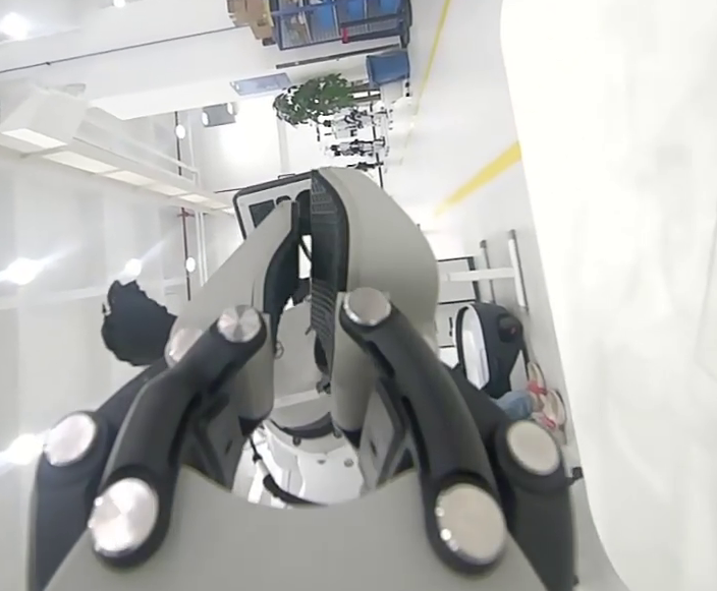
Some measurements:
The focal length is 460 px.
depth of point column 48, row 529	6 cm
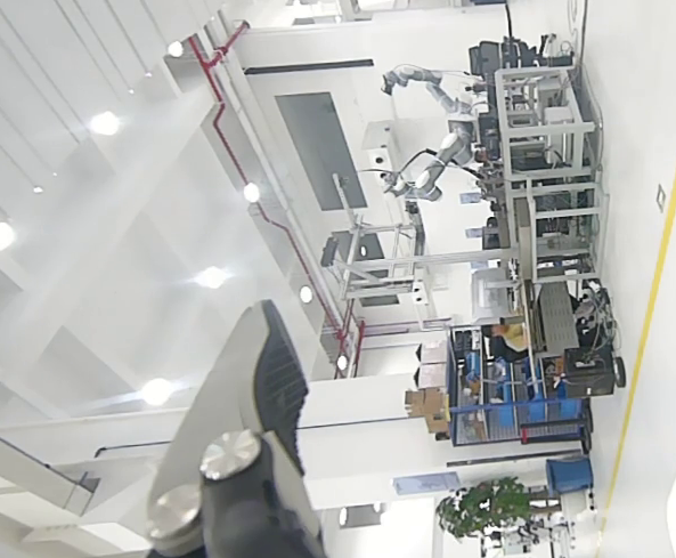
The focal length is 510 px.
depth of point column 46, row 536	607 cm
